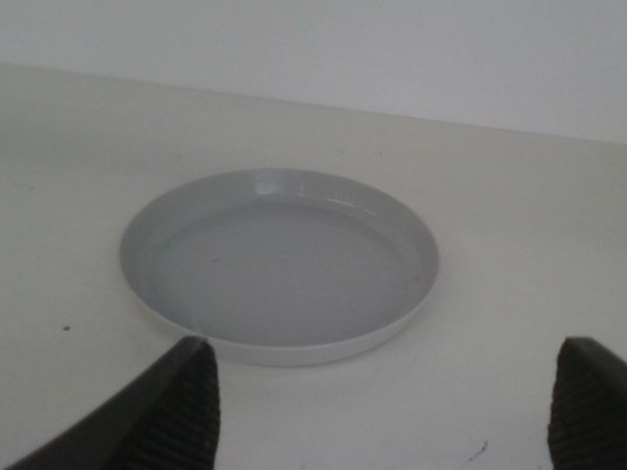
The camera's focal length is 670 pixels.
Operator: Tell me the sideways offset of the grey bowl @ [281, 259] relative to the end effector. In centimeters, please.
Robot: Left: 5.4 centimeters.
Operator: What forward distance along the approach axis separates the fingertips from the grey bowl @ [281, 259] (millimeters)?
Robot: 279 millimeters.
